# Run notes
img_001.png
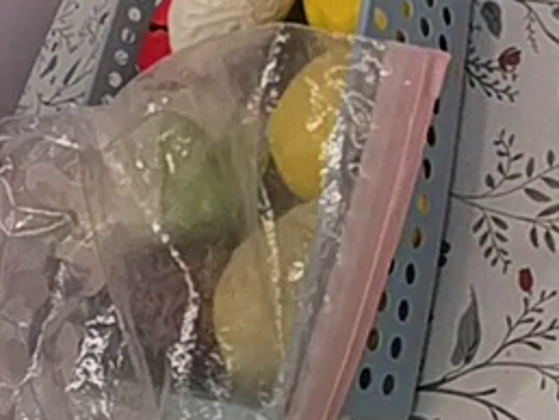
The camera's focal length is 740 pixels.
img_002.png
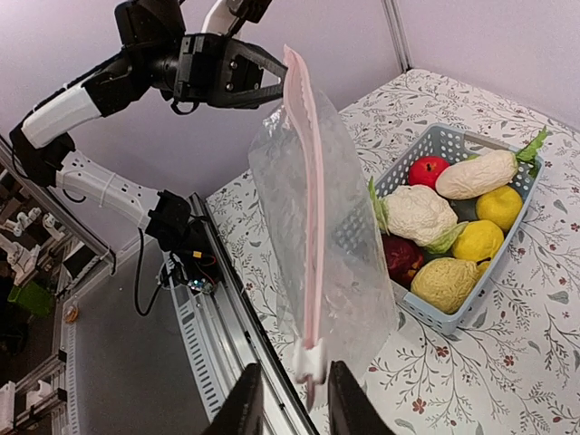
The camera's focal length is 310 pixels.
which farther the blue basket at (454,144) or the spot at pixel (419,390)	The blue basket at (454,144).
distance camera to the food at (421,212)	363 mm.
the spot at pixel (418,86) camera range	723 mm.
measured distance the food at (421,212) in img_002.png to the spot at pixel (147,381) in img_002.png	527 mm.
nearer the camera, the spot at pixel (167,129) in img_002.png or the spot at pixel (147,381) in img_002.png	The spot at pixel (147,381) in img_002.png.
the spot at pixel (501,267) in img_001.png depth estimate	287 mm.
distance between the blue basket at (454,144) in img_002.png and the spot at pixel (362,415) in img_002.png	510 mm.
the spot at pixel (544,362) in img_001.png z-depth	261 mm.
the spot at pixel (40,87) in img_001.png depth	709 mm.
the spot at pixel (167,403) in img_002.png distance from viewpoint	418 mm.
